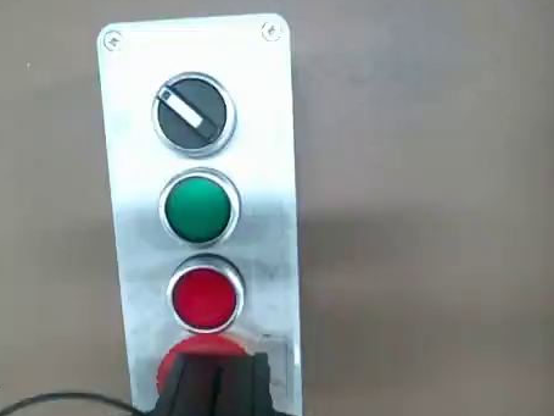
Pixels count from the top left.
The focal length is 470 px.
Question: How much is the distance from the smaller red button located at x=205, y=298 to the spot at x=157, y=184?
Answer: 4.5 cm

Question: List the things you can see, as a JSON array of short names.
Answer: ["metal control panel", "black selector knob", "green button", "red button", "partly hidden red button", "screws", "black cable", "black gripper", "brown surface"]

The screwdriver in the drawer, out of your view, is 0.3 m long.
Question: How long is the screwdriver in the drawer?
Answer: The screwdriver in the drawer is 0.3 m long.

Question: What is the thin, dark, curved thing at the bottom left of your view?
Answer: A black cable

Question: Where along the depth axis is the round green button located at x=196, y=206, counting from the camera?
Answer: 16.8 cm

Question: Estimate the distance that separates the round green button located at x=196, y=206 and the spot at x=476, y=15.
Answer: 17.3 cm

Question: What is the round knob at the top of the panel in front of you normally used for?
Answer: Switching between settings

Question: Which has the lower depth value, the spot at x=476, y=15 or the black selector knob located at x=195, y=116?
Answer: The black selector knob located at x=195, y=116

